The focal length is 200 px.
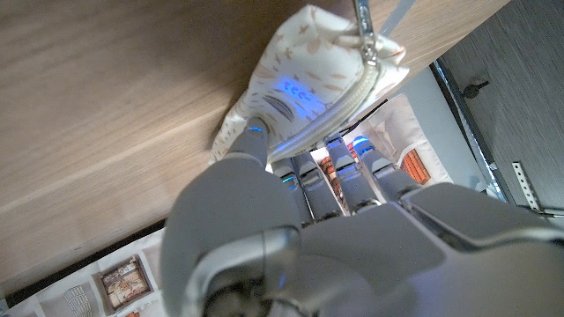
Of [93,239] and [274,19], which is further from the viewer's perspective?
[93,239]

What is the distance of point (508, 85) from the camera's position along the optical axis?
1204mm

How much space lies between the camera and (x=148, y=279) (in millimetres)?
687

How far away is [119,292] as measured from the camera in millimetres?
679

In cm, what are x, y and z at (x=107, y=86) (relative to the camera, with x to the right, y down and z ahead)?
(-8.2, -3.5, 9.1)

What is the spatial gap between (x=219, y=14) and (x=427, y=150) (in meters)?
0.870

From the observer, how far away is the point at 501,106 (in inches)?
50.23

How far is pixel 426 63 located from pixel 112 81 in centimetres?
44.3

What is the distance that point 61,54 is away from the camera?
2.76 inches

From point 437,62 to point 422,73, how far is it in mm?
110

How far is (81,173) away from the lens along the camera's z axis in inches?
6.00

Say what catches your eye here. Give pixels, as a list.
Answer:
- pen bag (307, 79)

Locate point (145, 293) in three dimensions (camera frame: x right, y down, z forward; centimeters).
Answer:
(-48.2, 40.6, 68.7)

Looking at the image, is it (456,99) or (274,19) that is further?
(456,99)

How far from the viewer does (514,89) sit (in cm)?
118.7

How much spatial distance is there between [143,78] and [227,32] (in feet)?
0.154

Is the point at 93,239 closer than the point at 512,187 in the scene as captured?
Yes

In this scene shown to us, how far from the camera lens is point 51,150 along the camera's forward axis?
11.3 centimetres
